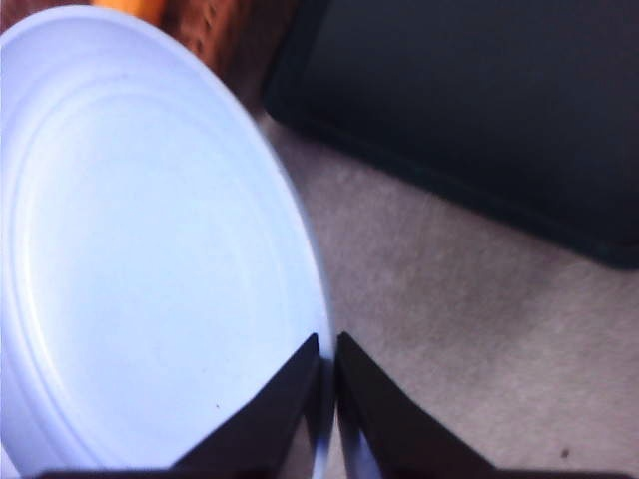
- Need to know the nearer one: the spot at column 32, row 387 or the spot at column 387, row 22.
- the spot at column 32, row 387
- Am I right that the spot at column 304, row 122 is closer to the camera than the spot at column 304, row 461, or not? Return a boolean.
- false
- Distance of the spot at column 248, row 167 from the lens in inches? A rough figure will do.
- 5 inches
